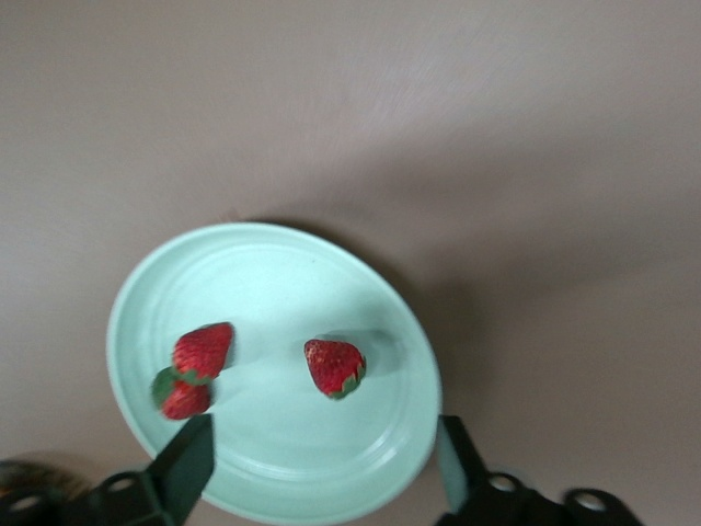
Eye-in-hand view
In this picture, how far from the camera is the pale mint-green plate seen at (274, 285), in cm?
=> Approximately 24.4 cm.
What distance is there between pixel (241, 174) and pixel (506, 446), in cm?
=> Close to 22.4 cm.
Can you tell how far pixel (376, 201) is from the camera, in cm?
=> Roughly 22.6 cm from the viewpoint.
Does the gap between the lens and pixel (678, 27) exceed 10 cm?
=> Yep
